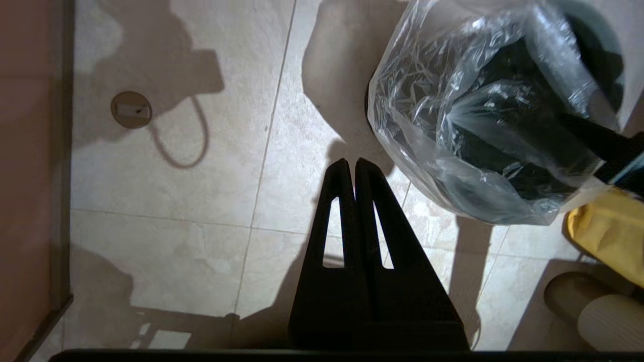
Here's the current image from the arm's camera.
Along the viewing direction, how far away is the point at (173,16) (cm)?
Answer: 50.0
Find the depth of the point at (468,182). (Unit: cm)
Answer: 33.0
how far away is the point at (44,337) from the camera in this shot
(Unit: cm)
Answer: 50.7
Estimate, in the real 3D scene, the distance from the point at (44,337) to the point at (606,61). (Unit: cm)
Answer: 86.6
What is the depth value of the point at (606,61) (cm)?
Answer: 37.3
